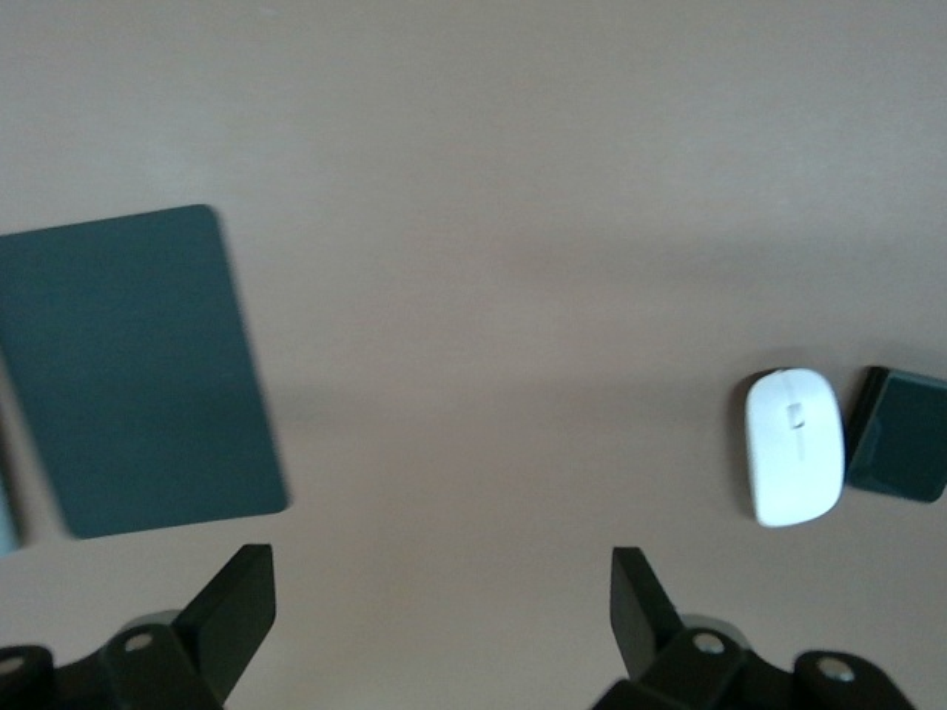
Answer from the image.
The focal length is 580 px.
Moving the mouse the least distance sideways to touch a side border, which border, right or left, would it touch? right
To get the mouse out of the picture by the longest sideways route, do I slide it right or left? left
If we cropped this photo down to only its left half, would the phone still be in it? no
